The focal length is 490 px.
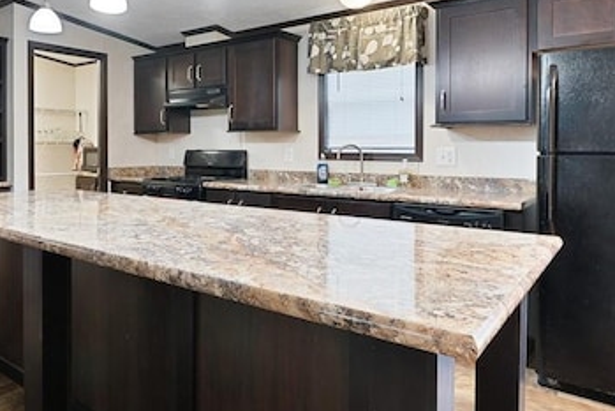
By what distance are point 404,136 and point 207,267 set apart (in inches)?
119

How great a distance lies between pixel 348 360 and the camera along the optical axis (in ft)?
4.34

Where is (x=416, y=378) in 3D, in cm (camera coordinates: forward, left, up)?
(92, -18, -30)

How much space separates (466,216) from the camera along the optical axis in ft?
9.51

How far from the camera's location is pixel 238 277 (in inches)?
37.5

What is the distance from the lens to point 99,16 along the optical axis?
13.9 feet

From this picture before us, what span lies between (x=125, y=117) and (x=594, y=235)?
165 inches

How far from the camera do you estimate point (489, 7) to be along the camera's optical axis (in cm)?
309

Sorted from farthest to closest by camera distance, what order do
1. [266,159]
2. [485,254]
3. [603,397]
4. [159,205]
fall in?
[266,159] → [603,397] → [159,205] → [485,254]

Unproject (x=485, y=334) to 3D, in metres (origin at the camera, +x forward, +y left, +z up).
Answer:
(0.74, -0.24, -0.18)

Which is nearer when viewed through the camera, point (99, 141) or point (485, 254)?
point (485, 254)

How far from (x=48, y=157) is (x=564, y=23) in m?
5.54

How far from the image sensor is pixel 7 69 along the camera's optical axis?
4004mm

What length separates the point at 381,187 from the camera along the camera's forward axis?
373cm

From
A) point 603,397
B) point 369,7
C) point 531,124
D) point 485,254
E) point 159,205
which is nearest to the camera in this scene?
point 485,254

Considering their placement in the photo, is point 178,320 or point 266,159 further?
point 266,159

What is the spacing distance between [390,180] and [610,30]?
160 centimetres

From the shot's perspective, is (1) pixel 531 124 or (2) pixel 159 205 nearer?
(2) pixel 159 205

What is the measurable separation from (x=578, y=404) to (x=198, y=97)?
11.4 ft

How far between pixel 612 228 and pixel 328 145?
217 centimetres

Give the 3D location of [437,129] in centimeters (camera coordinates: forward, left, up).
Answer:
(365, -92, 56)

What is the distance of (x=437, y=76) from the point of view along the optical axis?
3.32m

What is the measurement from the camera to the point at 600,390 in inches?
99.2
